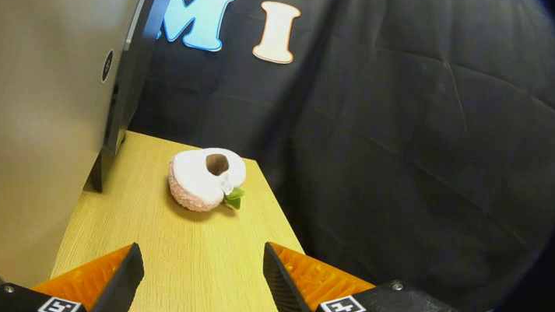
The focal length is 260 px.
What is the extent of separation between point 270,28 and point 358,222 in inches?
30.31

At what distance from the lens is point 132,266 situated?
114 mm

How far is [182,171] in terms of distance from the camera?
419mm

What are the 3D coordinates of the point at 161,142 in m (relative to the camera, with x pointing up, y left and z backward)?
(0.037, 0.297, -0.590)

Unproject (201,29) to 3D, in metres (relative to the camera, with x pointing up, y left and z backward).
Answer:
(0.438, 0.209, -0.643)

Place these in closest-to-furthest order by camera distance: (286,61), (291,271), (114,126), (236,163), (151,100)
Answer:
(291,271) → (114,126) → (236,163) → (151,100) → (286,61)

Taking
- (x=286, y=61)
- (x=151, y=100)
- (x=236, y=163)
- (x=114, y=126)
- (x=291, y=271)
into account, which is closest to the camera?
(x=291, y=271)

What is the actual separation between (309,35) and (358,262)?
2.913 ft

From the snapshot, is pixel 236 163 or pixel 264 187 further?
pixel 264 187

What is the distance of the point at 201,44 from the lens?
0.65 metres

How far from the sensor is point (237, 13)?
69.4cm

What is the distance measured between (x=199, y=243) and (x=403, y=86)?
2.449 feet

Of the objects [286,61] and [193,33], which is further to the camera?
[286,61]

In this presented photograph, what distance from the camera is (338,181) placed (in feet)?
2.67

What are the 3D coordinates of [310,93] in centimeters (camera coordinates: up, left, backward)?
(24.8, -13.0, -87.4)

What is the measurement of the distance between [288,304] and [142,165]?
489mm

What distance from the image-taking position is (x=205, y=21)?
644 millimetres

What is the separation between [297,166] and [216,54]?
514 mm

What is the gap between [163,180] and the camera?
18.97 inches

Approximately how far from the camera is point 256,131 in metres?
0.81

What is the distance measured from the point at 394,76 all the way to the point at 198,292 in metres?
0.83

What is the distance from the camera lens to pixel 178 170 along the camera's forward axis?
420 millimetres
